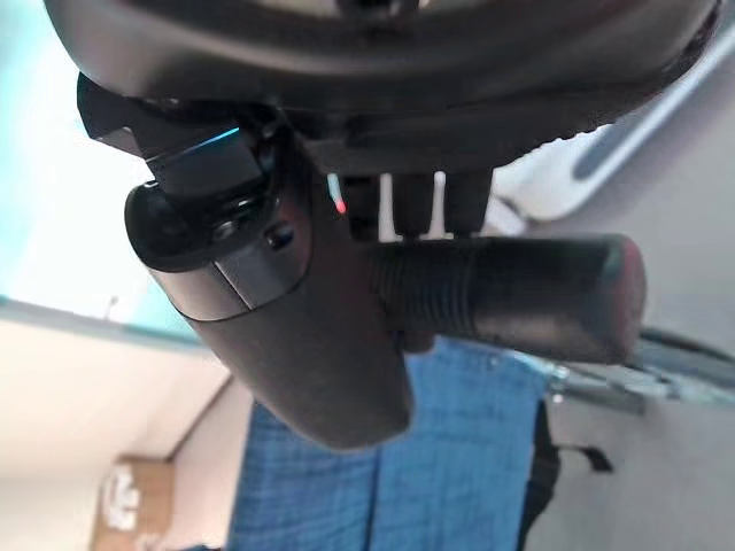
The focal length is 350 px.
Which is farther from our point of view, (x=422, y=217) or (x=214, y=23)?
(x=422, y=217)

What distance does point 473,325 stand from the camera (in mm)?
87

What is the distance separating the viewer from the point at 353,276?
0.074 metres

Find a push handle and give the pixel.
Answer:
(505, 296)

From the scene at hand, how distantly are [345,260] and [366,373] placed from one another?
0.093 ft

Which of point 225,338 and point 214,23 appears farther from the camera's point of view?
point 225,338

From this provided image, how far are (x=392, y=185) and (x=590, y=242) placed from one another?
0.208 feet

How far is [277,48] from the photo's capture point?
41 mm

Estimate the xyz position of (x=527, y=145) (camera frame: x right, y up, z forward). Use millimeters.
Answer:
(31, 27, 67)

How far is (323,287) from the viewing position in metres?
0.067

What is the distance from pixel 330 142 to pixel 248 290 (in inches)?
1.34

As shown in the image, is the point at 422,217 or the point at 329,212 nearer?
the point at 329,212

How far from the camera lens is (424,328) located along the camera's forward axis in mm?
95

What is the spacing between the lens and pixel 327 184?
7.2cm

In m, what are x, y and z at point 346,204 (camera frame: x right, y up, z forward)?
(-0.007, 0.029, 0.120)

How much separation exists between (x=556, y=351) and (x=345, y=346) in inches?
1.93

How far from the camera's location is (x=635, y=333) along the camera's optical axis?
0.076 meters

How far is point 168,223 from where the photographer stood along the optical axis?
59mm
